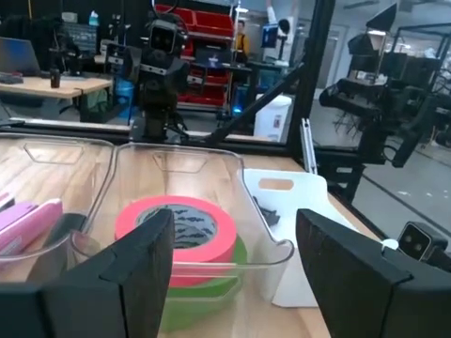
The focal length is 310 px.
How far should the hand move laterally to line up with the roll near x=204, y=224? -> Maybe 0.7 in to the left.
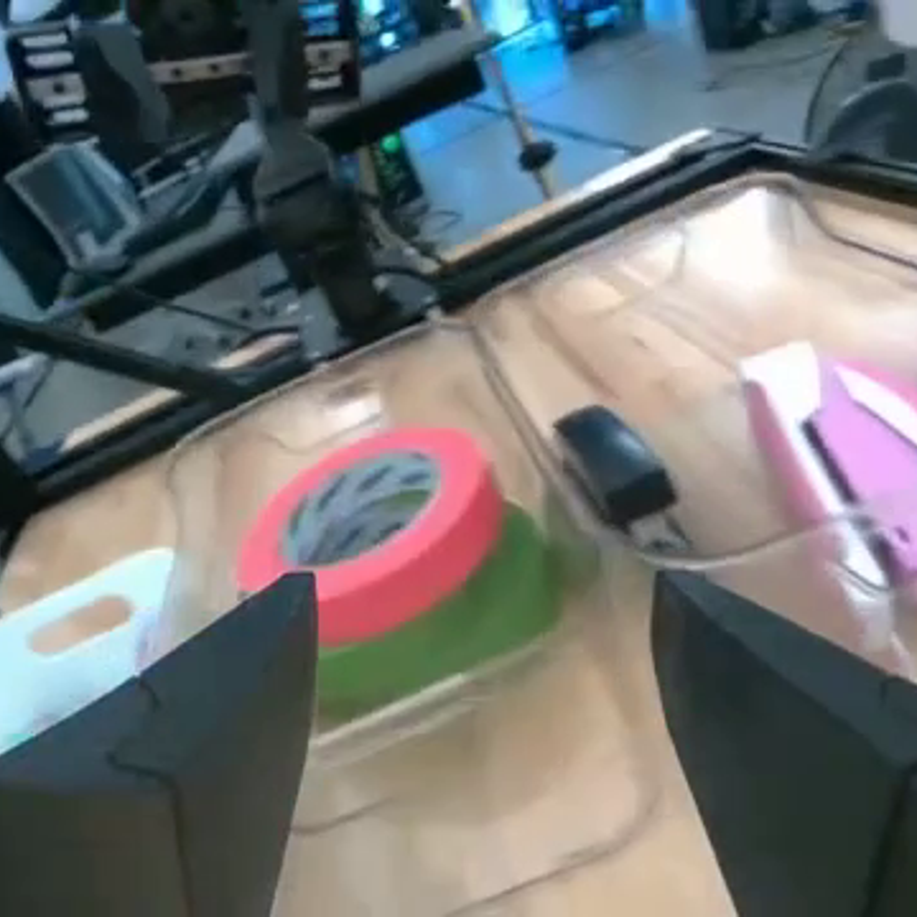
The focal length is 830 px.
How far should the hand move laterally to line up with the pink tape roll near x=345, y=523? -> Maybe 1.7 in to the left.
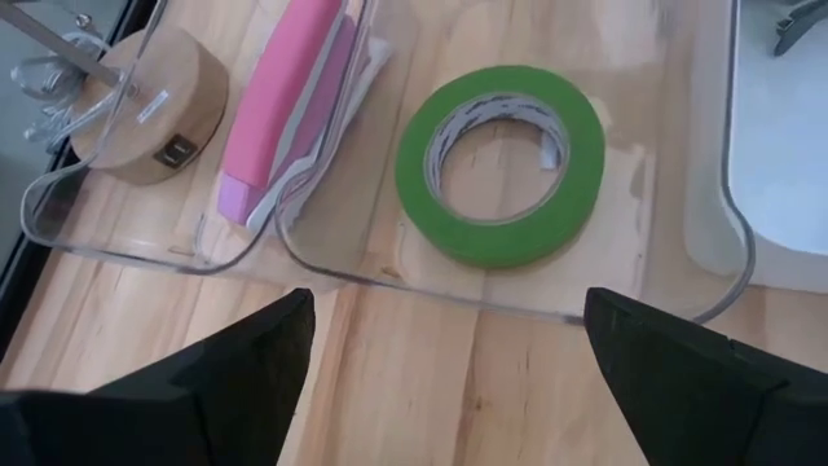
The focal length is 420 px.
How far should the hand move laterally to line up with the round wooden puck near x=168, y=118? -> Maybe 8.3 in to the left.
